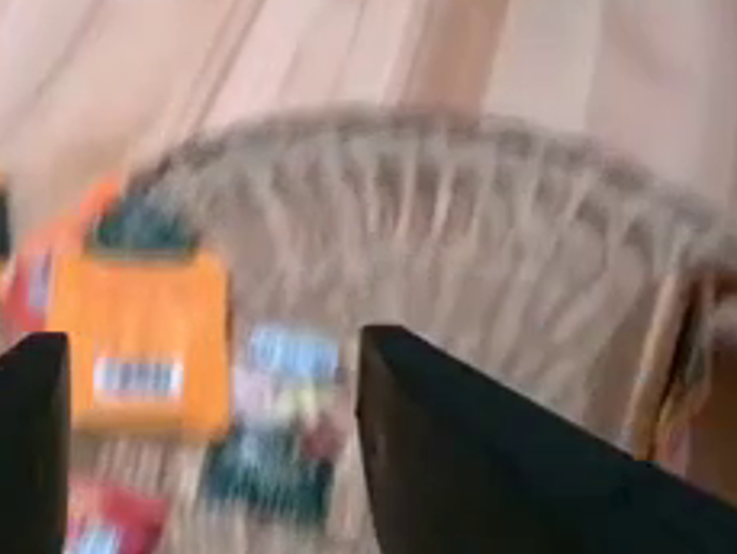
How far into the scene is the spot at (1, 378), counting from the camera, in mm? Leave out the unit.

88

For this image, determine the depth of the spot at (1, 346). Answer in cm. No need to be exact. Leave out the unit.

36

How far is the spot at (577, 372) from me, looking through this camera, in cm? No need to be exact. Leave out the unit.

42

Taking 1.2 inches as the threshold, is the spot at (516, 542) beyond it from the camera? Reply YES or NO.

YES

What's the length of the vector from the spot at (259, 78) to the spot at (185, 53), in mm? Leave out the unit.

36

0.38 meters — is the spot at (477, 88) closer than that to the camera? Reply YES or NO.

NO

